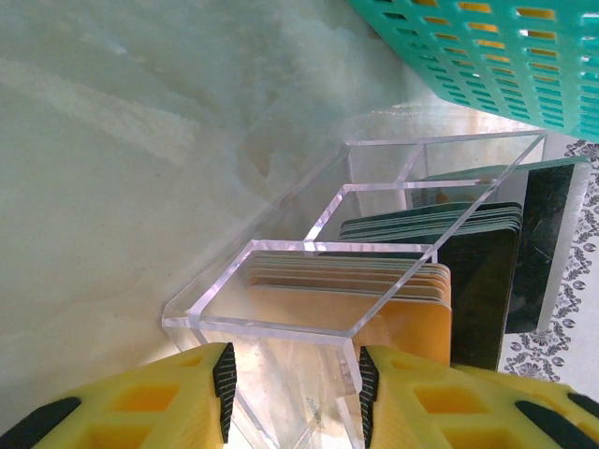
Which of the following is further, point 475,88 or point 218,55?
point 475,88

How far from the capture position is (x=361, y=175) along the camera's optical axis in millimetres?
155

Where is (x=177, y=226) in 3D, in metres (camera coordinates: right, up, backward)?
(-0.029, 0.000, -0.093)

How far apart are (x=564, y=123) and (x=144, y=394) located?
0.181 meters

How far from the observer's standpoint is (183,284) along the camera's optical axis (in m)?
0.099

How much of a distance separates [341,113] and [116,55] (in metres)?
0.085

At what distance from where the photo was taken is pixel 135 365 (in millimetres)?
93

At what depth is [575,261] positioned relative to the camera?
22.12 inches

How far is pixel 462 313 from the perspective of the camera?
4.50 inches

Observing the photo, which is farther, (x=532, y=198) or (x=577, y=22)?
(x=532, y=198)

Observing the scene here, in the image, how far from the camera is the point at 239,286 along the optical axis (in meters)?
0.106

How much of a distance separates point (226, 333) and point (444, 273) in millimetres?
56

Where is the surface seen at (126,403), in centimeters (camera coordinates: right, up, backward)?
(-3.1, -3.2, -6.7)

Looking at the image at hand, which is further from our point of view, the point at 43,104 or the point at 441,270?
the point at 441,270

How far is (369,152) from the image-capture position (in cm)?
15.5

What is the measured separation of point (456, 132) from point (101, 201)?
0.775 feet

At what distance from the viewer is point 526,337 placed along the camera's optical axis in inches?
22.61
